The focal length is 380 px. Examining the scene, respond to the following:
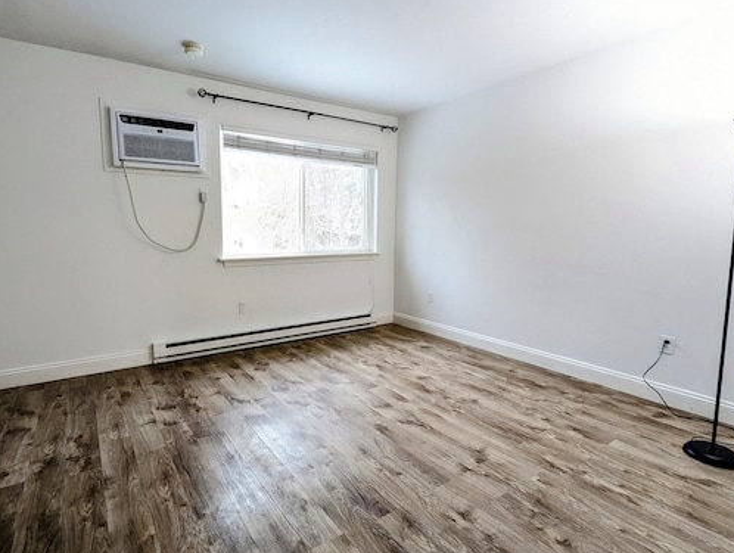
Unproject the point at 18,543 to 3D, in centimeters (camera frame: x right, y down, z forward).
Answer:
(-124, 95, 125)

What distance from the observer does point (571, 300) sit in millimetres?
3089

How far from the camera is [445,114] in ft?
12.4

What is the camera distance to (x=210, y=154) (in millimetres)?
3029

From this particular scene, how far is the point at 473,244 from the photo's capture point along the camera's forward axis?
12.1 ft

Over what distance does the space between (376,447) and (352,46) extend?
250 cm

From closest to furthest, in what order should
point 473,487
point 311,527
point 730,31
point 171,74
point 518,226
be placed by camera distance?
point 311,527
point 473,487
point 730,31
point 171,74
point 518,226

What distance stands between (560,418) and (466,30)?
2.43m

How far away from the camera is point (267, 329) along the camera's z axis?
3.53 m

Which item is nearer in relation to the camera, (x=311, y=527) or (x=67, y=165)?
(x=311, y=527)

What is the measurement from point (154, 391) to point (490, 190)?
3.16 metres

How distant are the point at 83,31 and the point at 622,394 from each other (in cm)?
429

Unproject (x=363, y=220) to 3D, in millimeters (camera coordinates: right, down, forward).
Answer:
(-73, -640, 4282)

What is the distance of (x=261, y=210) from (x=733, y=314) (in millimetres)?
3375

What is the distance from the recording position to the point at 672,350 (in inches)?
105

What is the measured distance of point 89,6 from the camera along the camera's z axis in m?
1.92

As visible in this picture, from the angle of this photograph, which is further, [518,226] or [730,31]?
[518,226]

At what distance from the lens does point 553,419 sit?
241 centimetres

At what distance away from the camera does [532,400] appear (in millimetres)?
2656

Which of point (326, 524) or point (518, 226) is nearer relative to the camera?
point (326, 524)

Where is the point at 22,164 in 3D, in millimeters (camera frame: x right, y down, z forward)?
(-2335, -760, 2301)

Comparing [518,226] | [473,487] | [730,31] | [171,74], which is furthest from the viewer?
[518,226]

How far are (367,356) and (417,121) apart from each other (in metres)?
2.50
